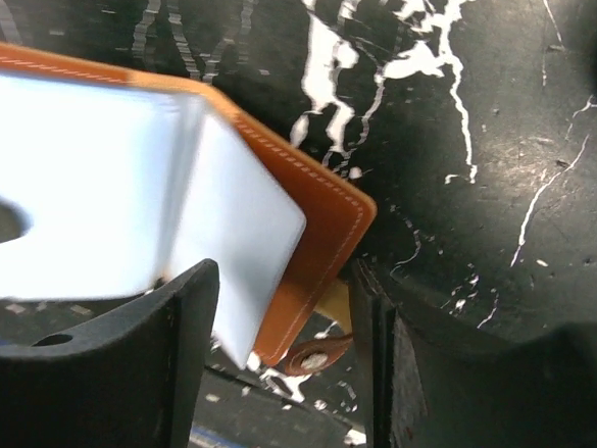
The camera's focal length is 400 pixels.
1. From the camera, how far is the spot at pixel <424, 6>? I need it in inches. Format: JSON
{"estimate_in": 4.9}
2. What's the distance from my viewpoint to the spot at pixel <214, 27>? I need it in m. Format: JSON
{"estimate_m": 0.146}
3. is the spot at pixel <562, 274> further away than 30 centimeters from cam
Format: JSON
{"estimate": false}
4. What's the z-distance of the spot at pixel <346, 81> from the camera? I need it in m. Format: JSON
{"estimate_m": 0.142}
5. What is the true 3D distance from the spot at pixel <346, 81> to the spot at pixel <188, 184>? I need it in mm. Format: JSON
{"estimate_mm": 72}
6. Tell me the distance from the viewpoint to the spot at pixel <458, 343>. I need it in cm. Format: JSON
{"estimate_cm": 6.9}
